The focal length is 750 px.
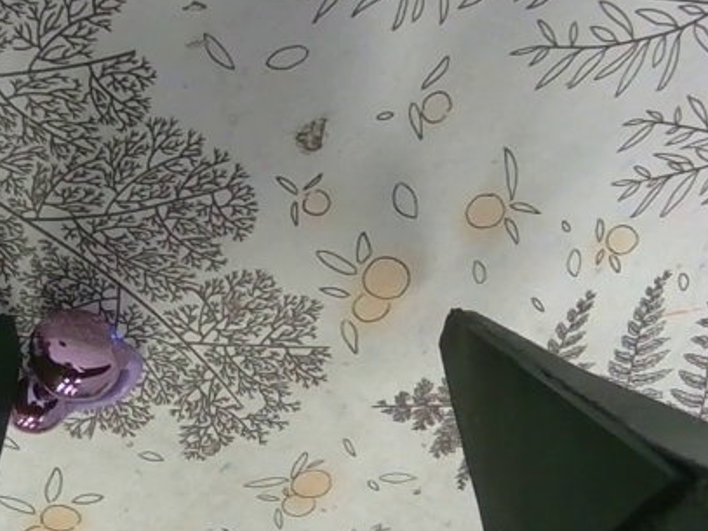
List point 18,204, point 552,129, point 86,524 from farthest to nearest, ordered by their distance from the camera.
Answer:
point 86,524, point 552,129, point 18,204

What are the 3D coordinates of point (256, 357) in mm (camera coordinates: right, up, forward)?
(-22, -20, 163)

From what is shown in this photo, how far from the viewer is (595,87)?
0.495 ft

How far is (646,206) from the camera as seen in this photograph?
16.9 cm

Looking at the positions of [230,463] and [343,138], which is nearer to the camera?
[343,138]

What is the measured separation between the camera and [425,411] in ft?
0.606

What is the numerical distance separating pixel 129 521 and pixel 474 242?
0.105 metres

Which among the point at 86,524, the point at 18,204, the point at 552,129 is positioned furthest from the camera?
the point at 86,524

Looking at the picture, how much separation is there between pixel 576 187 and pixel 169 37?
0.088 meters

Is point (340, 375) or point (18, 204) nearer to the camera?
point (18, 204)

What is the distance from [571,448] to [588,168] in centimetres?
7.6

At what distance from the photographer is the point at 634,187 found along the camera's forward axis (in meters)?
0.166

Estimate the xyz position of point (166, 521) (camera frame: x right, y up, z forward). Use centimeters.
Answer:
(-4.6, -6.3, 18.2)

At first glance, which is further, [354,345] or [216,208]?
[354,345]

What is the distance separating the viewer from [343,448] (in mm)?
184

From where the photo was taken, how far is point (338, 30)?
0.130 m

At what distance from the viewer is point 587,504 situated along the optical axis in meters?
0.097

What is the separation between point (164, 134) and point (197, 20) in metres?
0.021

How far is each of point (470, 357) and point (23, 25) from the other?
96 mm

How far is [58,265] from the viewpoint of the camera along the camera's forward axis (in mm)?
138

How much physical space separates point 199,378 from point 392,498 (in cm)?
6.6

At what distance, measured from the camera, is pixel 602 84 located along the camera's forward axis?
151 millimetres

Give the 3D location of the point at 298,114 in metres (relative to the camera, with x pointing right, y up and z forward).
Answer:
(-0.011, 0.028, 0.136)
